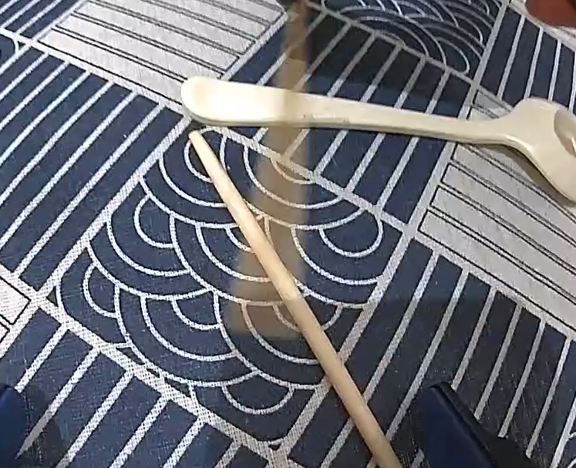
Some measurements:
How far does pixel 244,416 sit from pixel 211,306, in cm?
3.0
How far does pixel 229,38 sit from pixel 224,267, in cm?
8.8
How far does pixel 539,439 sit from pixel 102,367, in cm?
12.4
